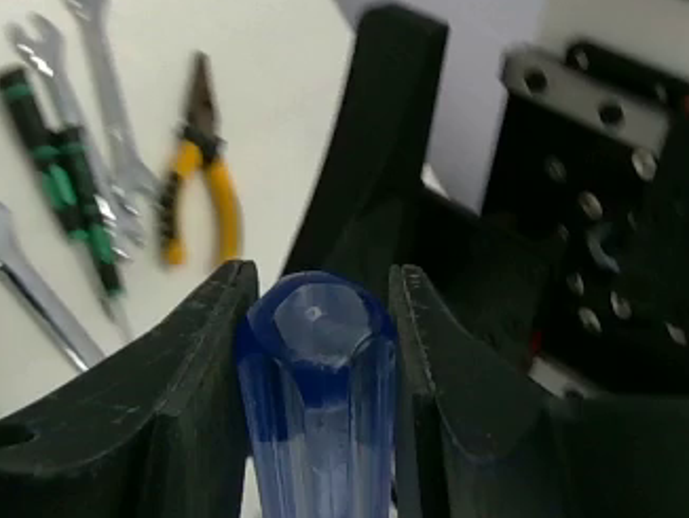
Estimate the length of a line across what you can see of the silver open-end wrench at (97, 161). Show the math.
Actual size ~ 13.2 cm
Endpoints: (36, 38), (139, 244)
Size in pixels = sqrt((139 - 36)**2 + (244 - 38)**2) = 230 px
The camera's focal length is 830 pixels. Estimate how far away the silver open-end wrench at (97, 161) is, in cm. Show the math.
Depth = focal length * actual size / size in pixels = 830 * 13.2 / 230 = 47.6 cm
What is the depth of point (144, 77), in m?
0.531
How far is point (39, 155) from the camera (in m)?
0.437
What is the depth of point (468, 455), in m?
0.063
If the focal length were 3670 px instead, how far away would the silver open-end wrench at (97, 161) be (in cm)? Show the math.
Depth = focal length * actual size / size in pixels = 3670 * 13.2 / 230 = 210.6 cm
